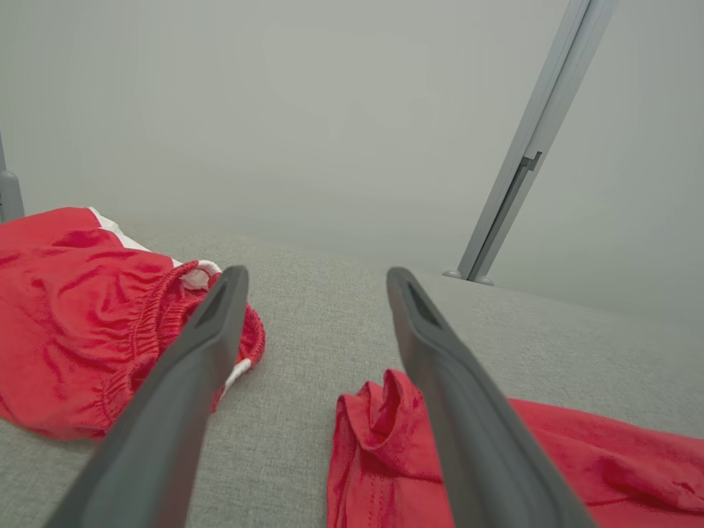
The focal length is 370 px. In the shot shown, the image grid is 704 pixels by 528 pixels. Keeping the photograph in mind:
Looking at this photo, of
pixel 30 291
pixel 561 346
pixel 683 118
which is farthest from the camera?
pixel 683 118

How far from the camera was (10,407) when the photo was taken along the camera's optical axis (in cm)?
17.5

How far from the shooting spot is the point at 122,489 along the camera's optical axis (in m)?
0.051

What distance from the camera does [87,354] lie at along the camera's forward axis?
0.648ft

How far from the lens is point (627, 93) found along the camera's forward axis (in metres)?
0.607

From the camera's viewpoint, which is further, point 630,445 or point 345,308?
point 345,308

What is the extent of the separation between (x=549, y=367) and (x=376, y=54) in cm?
52.3

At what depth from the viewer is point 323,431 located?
0.726 ft

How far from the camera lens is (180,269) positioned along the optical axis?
0.818 feet

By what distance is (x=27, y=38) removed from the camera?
575 mm

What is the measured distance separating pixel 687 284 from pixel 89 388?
1.015 metres

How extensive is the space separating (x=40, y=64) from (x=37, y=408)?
0.726 m

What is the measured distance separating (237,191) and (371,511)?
0.636 m

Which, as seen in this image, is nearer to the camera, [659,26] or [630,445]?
[630,445]

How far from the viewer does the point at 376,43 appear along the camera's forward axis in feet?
1.909

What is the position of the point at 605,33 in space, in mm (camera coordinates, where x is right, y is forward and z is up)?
(400, 569, 363)

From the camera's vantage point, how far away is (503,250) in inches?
29.73

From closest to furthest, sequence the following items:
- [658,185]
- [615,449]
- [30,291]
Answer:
[30,291] → [615,449] → [658,185]

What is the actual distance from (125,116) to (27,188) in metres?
0.310

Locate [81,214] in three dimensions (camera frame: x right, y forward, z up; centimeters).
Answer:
(-26.8, 34.0, 4.9)

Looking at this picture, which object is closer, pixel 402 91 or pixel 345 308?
pixel 345 308

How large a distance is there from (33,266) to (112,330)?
101 millimetres

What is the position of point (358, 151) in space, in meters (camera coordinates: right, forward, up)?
(0.012, 0.663, 0.206)
